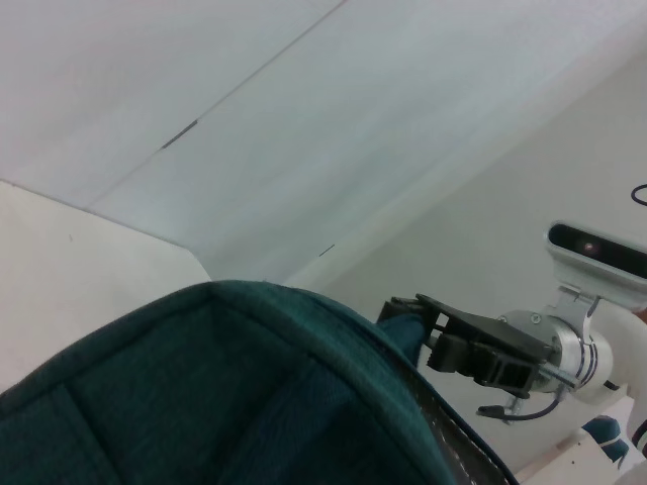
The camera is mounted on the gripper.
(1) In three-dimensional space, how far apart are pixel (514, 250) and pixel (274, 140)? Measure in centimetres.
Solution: About 105.9 cm.
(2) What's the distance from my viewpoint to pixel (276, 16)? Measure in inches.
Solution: About 21.6 in.
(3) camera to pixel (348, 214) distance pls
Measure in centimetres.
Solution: About 122.4 cm.
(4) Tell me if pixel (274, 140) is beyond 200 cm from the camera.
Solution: No.
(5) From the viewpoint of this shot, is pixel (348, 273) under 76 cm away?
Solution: No.
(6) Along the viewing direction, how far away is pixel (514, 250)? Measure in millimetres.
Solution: About 1633 mm.
